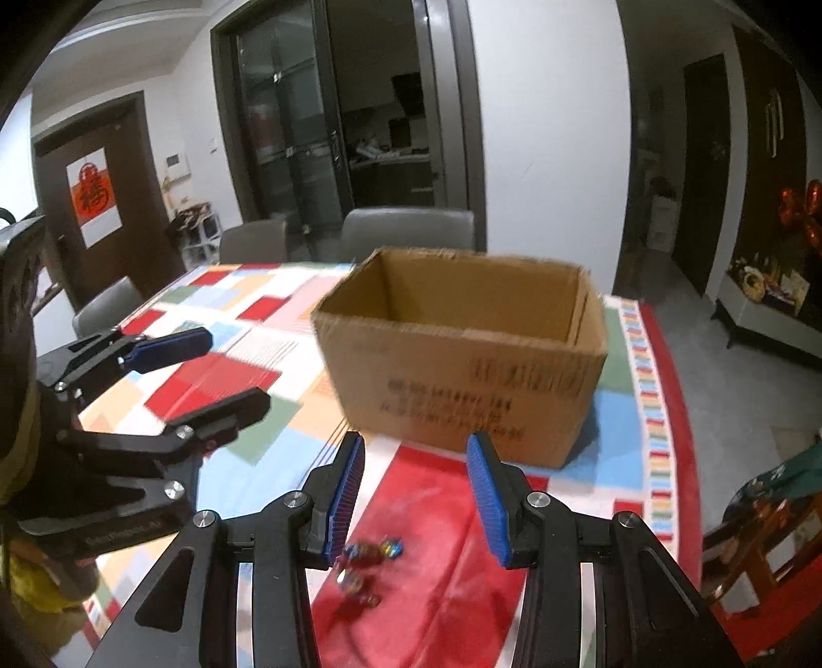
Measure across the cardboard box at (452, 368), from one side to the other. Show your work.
Actual size ≈ 20.1 cm
Edge pixels: (438, 446), (474, 253)
Apparent size = √((474 - 438)² + (446 - 253)²) = 196 px
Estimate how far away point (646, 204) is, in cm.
232.7
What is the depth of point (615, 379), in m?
0.357
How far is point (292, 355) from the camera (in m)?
0.469
